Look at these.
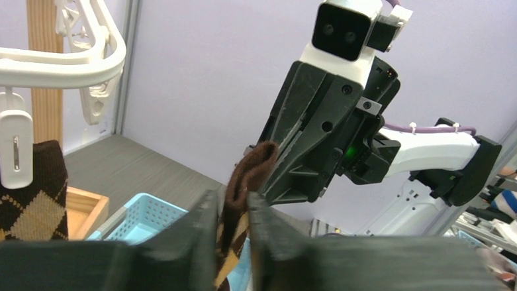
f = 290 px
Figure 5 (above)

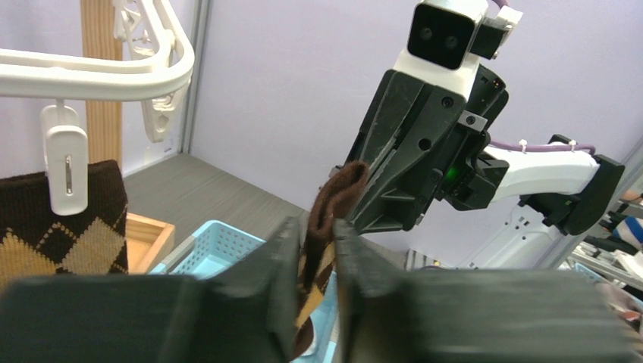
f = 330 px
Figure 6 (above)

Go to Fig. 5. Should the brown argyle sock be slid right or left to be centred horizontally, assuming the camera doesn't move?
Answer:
right
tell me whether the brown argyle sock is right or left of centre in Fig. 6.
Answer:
left
